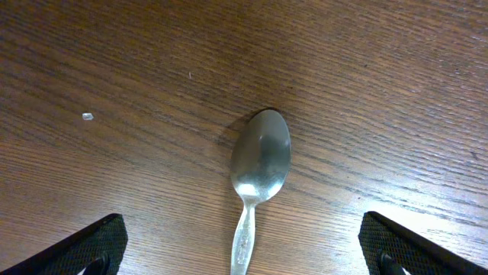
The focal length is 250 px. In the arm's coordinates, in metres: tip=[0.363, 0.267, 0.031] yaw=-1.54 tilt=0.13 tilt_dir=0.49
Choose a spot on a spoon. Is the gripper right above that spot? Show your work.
Spoon: pixel (260, 160)
Where the gripper would land: (246, 191)
Offset right in the picture ~ 0.006 m
Offset up in the picture ~ 0.015 m
Picture right, in the arm's axes = (cos(yaw), sin(yaw)) = (cos(-1.54), sin(-1.54)) = (0.031, -1.000)
Picture up, in the arm's axes = (-sin(yaw), cos(yaw)) = (1.000, 0.031)
Move = offset right * picture right + offset up * picture up = 0.006 * (0.031, -1.000) + 0.015 * (1.000, 0.031) = (0.015, -0.006) m
Goal = tip + move = (0.363, 0.267) + (0.015, -0.006) = (0.378, 0.261) m
Distance to move = sqrt(0.015**2 + (-0.006)**2) = 0.016 m
Lined up (within 0.02 m)? 0.016 < 0.02, so yes
